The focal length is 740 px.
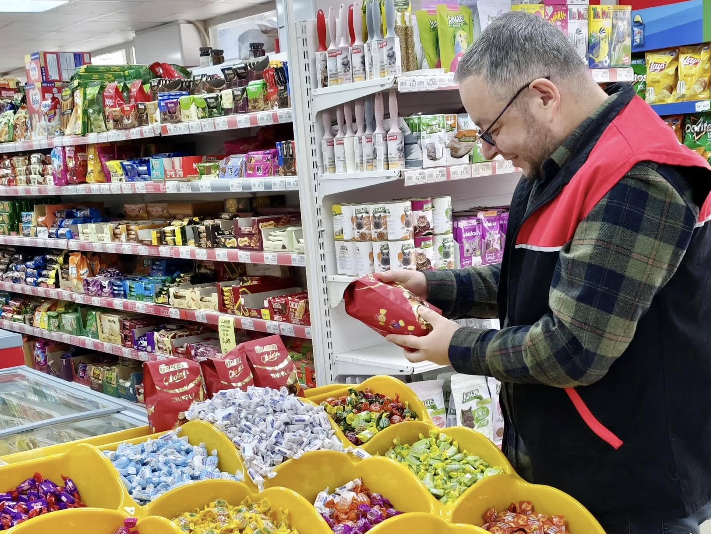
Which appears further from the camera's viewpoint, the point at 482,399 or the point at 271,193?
the point at 271,193

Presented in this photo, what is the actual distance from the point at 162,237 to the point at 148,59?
8.92 m

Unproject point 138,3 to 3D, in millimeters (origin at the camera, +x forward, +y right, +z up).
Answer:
(10210, -2999, 3631)

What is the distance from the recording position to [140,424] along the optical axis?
2.42 meters

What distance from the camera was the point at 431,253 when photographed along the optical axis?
9.86 feet

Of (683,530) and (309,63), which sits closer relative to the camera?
(683,530)

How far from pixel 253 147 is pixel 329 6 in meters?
0.96

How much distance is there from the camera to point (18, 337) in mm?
3482

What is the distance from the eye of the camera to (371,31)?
286cm

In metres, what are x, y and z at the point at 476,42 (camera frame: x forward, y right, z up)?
(1.46, 0.24, 0.44)

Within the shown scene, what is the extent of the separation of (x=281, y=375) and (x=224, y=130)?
2.31 metres

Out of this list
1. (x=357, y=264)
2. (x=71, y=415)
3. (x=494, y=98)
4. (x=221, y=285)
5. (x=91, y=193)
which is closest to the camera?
(x=494, y=98)

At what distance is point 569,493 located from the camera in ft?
5.11

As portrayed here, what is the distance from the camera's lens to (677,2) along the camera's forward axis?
437cm

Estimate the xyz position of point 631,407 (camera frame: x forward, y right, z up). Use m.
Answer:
(1.43, 0.53, -0.27)

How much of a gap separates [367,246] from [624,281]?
1785 millimetres

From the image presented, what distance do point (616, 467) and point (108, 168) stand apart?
4.14m

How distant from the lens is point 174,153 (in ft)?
14.7

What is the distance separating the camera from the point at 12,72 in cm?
1697

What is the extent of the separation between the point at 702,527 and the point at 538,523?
2.33 meters

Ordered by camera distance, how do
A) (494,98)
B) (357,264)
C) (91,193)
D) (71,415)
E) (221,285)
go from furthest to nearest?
(91,193), (221,285), (357,264), (71,415), (494,98)

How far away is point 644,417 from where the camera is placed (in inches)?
56.5

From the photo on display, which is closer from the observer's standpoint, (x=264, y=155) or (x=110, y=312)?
(x=264, y=155)
